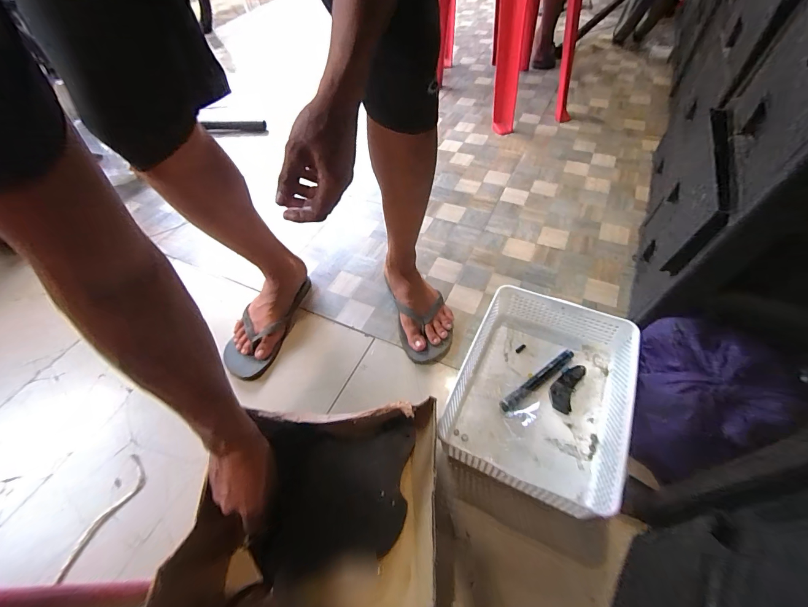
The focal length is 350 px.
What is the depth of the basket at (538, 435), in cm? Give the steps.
Opposite edges: (579, 305), (520, 492)
Real size: about 33.1 cm
Apparent size = sqrt((579 - 520)^2 + (492 - 305)^2) = 196 px
Distance from the camera = focal length * real size / apparent size = 350 * 33.1 / 196 = 59.1 cm
